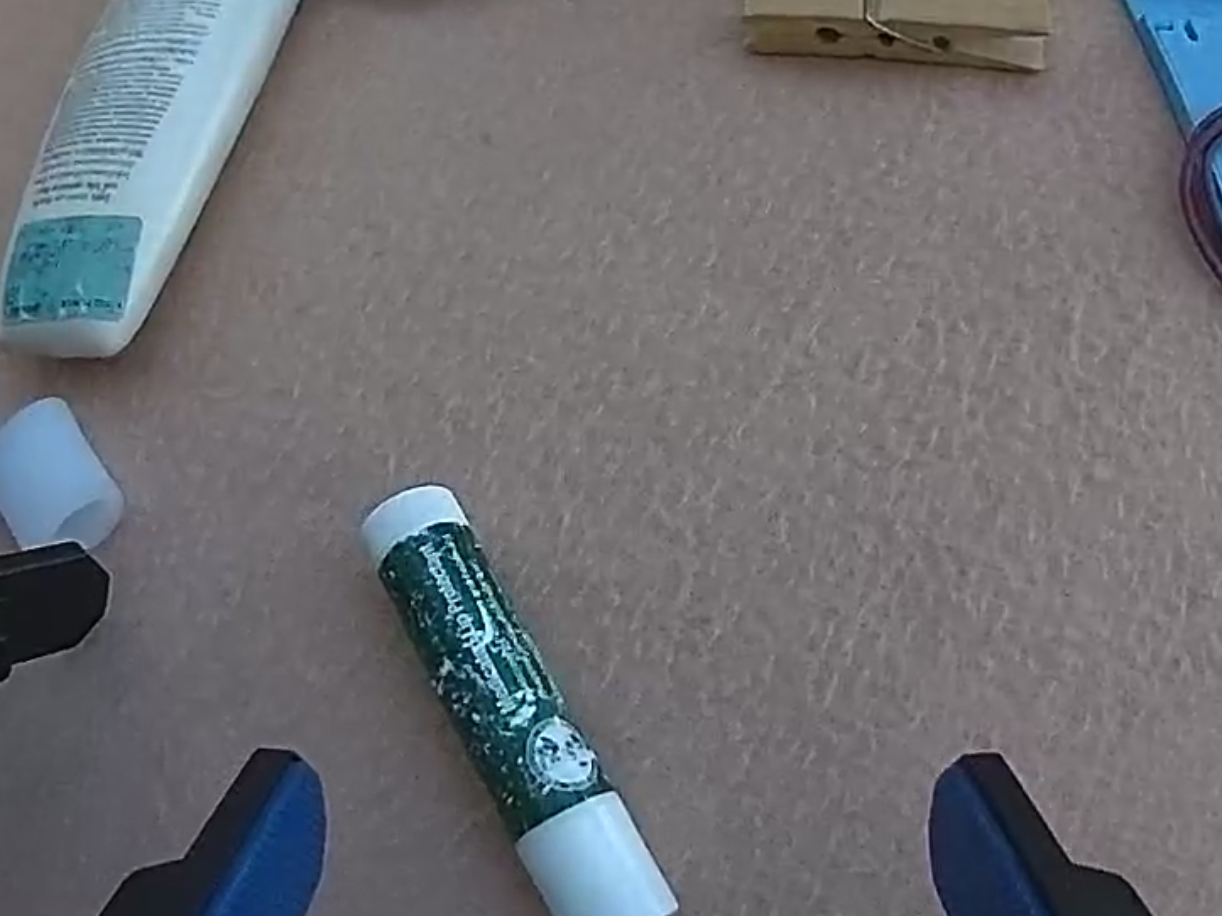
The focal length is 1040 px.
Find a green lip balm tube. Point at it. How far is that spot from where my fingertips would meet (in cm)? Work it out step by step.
Where the fingertips would meet: pixel (631, 779), depth ≈ 12.9 cm
Green lip balm tube: pixel (594, 872), depth ≈ 12.6 cm
Ahead = object depth − fingertip depth = 12.6 − 12.9 = -0.3 cm
Right of the fingertips ≈ -0.5 cm
Down from the fingertips ≈ 1.2 cm
Distance = √(ahead² + right² + down²) = √((-0.3)² + (-0.5)² + 1.2²) = 1.3 cm
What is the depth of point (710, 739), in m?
0.14
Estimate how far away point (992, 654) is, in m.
0.14
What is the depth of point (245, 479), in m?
0.17
